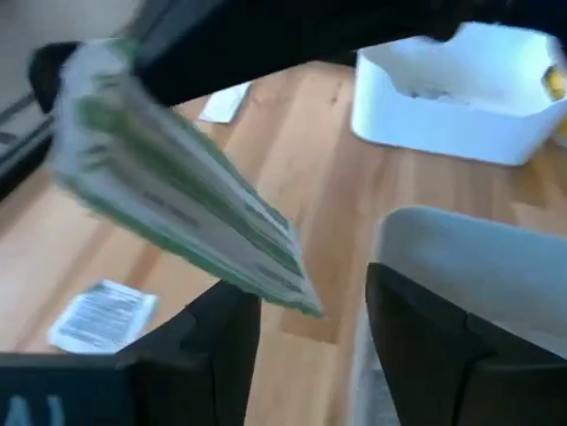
pixel (x=256, y=51) distance from lens (inches): 3.2
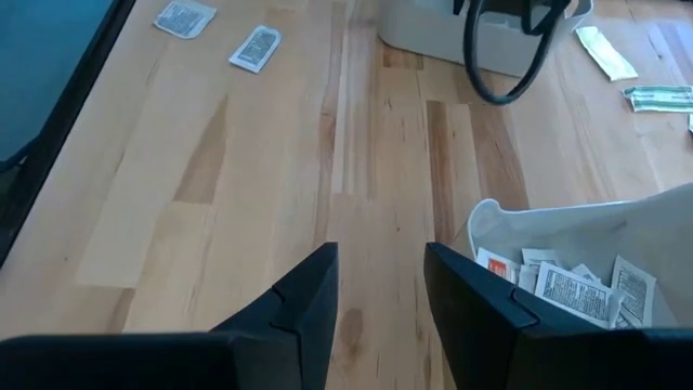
pixel (x=232, y=37) distance from lens (inches): 14.3
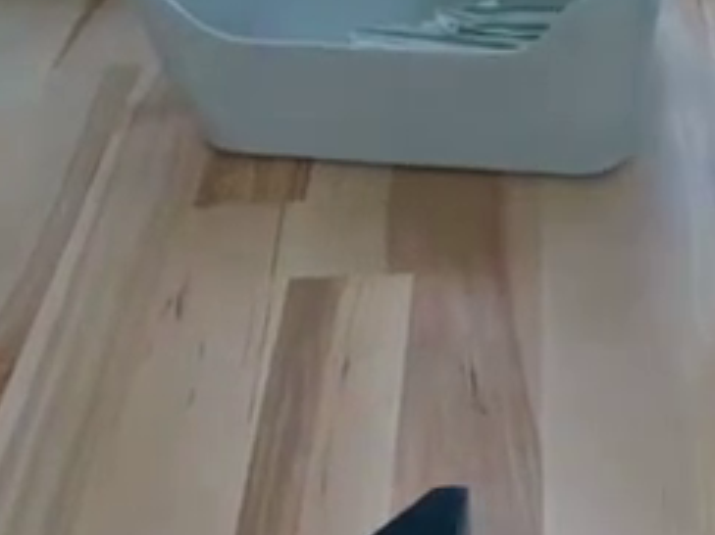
pixel (x=610, y=430) distance from lens (inches): 10.8
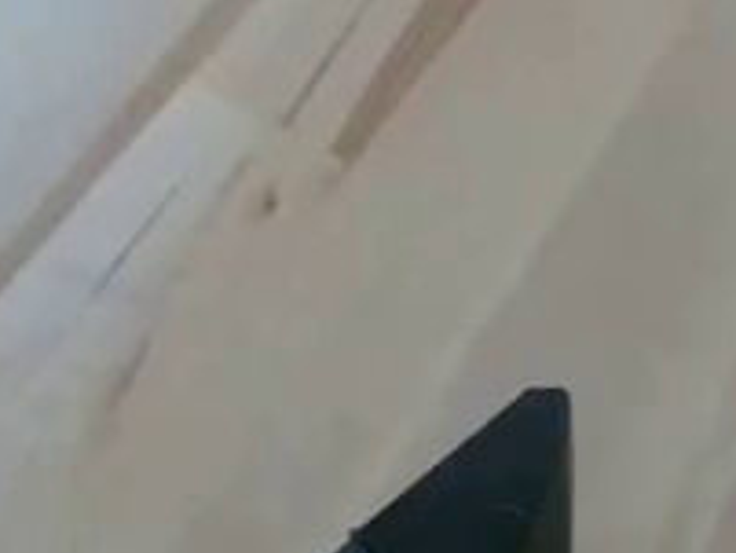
pixel (x=496, y=1) distance from lens (inches): 10.9
